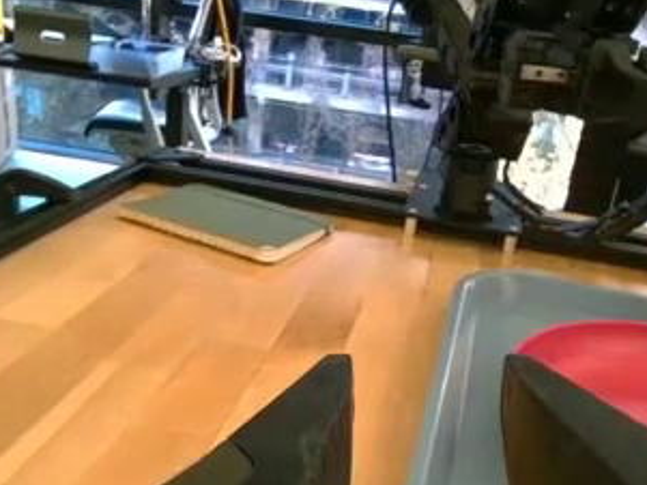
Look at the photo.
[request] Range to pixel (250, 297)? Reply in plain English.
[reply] The range from the camera to pixel (250, 297) is 0.56 m.
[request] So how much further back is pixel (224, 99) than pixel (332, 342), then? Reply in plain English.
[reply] Seen from the camera, pixel (224, 99) lies further off than pixel (332, 342) by about 2.38 m.
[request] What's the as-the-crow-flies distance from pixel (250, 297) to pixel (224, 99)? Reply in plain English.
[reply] Pixel (250, 297) and pixel (224, 99) are 2.42 m apart.
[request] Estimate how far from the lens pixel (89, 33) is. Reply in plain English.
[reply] Pixel (89, 33) sits 2.09 m from the camera.
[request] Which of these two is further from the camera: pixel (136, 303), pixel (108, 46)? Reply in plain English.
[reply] In this photo, of pixel (136, 303) and pixel (108, 46), the more distant one is pixel (108, 46).
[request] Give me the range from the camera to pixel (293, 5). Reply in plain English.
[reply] Measured from the camera, pixel (293, 5) is 3.22 m away.
